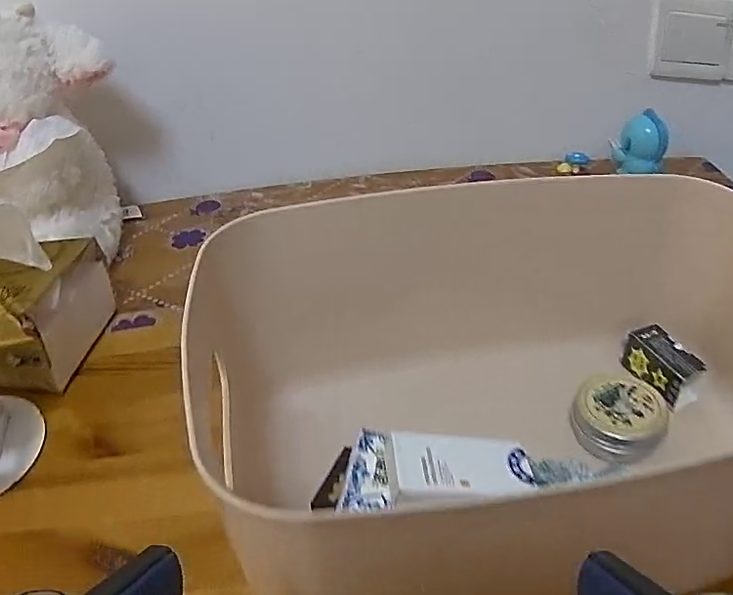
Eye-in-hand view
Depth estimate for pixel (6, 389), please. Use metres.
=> roughly 0.447 metres
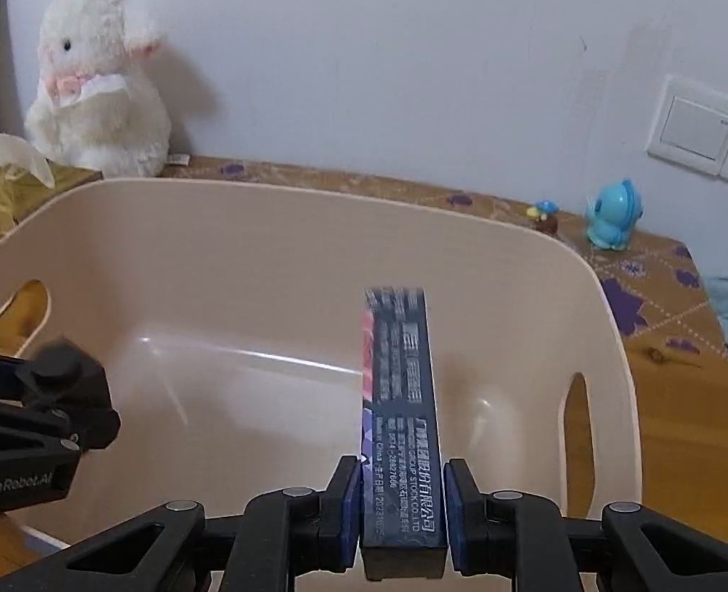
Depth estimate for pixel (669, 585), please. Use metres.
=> roughly 0.056 metres
